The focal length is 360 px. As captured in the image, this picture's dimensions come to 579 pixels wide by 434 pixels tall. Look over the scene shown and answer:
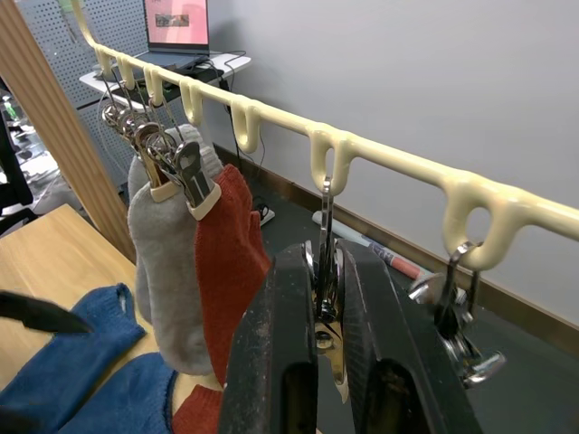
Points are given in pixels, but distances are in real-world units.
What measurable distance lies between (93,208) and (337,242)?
511 millimetres

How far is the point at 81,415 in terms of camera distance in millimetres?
286

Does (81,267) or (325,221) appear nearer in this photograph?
(325,221)

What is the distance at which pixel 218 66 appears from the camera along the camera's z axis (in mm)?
1096

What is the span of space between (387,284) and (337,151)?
44mm

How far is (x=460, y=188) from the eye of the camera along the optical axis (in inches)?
3.28

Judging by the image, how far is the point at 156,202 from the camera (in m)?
0.179

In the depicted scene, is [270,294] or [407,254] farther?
[407,254]

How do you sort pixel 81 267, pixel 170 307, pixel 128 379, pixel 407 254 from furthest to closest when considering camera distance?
pixel 407 254 > pixel 81 267 > pixel 128 379 > pixel 170 307

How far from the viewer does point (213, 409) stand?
280 mm

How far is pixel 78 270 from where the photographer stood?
42.4 centimetres

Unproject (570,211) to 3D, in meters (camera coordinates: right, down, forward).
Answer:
(0.059, -0.001, 0.073)

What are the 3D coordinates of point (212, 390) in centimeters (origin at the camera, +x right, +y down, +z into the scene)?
(-6.5, 14.6, 29.3)

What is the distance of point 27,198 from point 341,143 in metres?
1.416

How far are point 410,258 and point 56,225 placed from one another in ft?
3.581

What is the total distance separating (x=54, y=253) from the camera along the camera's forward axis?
44.7 cm

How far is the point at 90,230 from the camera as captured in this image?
0.470 m
